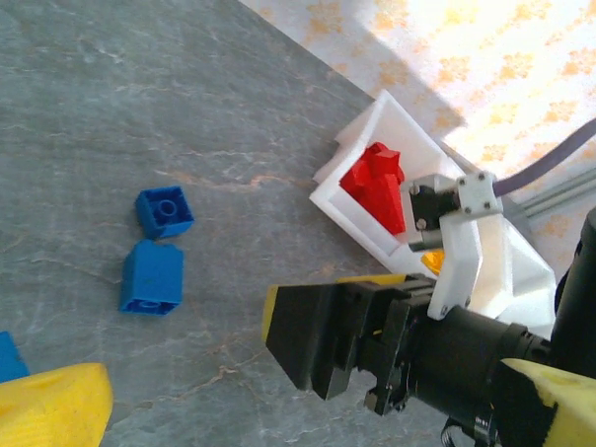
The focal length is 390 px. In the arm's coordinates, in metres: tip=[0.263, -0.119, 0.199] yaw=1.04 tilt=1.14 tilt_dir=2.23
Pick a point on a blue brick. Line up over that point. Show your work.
Blue brick: pixel (154, 266)
Going straight down, the gripper lands at: (97, 434)
Offset right in the image ≈ 0.004 m
Offset up in the image ≈ 0.096 m
Image right, in the arm's axes = (cos(yaw), sin(yaw)) = (cos(1.04), sin(1.04)) = (0.506, 0.862)
Image up, in the arm's axes = (-sin(yaw), cos(yaw)) = (-0.862, 0.506)
Move = offset right × image right + offset up × image up = 0.004 × (0.506, 0.862) + 0.096 × (-0.862, 0.506) = (-0.081, 0.052) m
New position = tip + move = (0.263, -0.119) + (-0.081, 0.052) = (0.182, -0.067) m
Length of the move = √((-0.081)² + 0.052²) = 0.096 m
Lined up before the move (within 0.02 m)? 0.096 ≥ 0.02, so no
